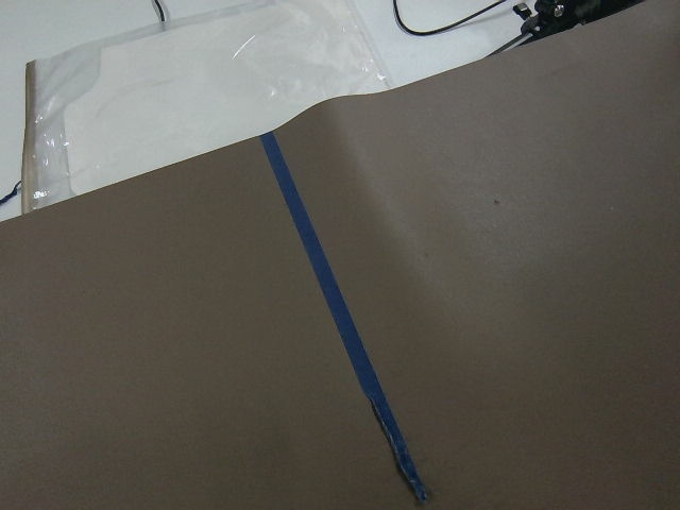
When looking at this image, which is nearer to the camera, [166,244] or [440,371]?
[440,371]

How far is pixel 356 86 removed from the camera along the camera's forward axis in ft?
1.689

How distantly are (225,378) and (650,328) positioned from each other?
0.242 meters

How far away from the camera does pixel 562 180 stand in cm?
32.5

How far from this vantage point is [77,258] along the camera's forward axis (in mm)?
323

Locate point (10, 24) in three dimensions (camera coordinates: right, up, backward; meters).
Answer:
(-0.397, 0.280, -0.589)

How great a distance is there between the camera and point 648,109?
34.6cm

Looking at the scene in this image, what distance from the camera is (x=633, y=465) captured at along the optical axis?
0.248 meters

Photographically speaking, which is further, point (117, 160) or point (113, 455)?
point (117, 160)

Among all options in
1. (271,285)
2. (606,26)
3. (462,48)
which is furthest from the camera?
(462,48)

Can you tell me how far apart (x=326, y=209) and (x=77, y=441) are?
0.649 ft

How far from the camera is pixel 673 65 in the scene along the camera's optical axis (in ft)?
1.192

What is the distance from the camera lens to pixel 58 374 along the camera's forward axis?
28.9 centimetres

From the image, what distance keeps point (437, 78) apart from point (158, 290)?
25.1 cm

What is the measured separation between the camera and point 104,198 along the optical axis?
1.125 feet

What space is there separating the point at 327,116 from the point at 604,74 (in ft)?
0.676

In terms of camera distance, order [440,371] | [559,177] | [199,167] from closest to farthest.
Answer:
[440,371], [559,177], [199,167]

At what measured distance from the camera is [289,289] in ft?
0.995

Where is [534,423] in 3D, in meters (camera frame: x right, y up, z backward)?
(0.102, -0.087, -0.260)

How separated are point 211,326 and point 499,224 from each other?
0.189 meters

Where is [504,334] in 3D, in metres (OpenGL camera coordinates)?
(0.093, -0.044, -0.282)

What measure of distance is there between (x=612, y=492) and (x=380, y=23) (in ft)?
1.642

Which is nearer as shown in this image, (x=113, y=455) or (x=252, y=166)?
(x=113, y=455)
